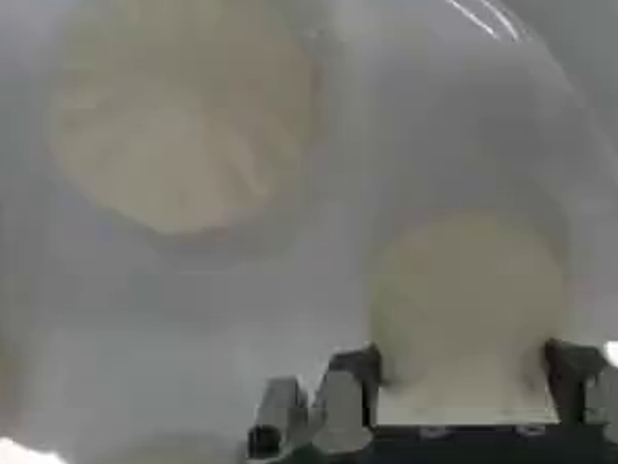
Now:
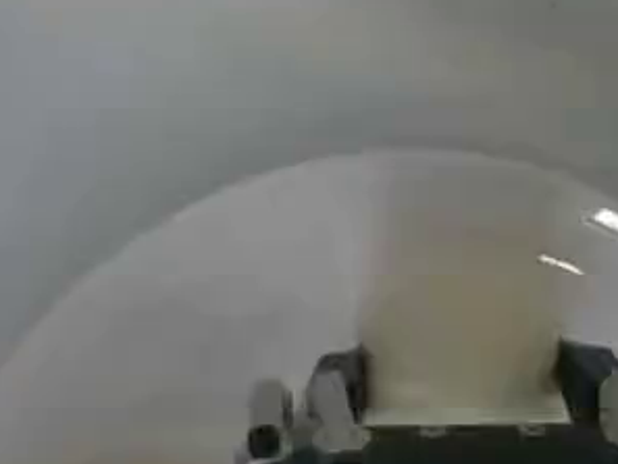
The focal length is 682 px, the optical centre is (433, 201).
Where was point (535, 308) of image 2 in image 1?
[292, 43]
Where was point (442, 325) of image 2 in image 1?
[191, 70]
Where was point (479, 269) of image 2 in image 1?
[221, 2]
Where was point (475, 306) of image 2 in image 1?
[225, 46]
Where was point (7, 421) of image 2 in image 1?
out of view
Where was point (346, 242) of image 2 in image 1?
out of view
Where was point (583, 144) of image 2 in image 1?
out of view
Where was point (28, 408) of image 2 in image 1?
out of view
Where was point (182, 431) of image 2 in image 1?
out of view
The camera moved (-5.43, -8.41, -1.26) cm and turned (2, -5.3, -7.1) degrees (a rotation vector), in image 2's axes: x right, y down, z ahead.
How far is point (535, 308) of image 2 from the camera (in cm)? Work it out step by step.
Match in image 1: (292, 43)
Lens distortion: small
Without the rotation = (292, 43) rotated by (-2, 5.3, 7.1) degrees = (376, 58)
Disparity in y = 58 − 308 = -250 px
Pixels from centre = 58 − 201 = -143 px
Depth = (focal length × move down − pixels from centre × move ahead) ÷ disparity = (682 × (-8.41) − (-143) × (-1.26)) ÷ (-250) = (-5735.62 − 180.18) ÷ (-250) = -5915.8 ÷ (-250) = 23.7 cm
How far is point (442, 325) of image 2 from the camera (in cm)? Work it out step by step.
Match in image 1: (191, 70)
Lens distortion: small
Without the rotation = (191, 70) rotated by (-2, 5.3, 7.1) degrees = (277, 74)
Disparity in y = 74 − 325 = -251 px
Pixels from centre = 74 − 201 = -127 px
Depth = (focal length × move down − pixels from centre × move ahead) ÷ disparity = (682 × (-8.41) − (-127) × (-1.26)) ÷ (-251) = (-5735.62 − 160.02) ÷ (-251) = -5895.64 ÷ (-251) = 23.5 cm
